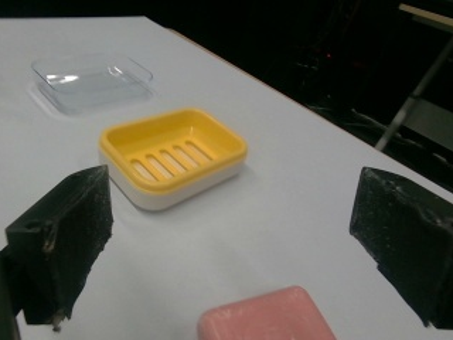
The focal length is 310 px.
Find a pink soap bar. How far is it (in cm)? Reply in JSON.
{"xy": [279, 315], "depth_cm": 18.4}
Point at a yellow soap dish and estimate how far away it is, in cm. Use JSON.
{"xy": [170, 152], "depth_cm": 32.0}
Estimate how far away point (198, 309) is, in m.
0.21
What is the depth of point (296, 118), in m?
0.47
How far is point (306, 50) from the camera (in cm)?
166.7
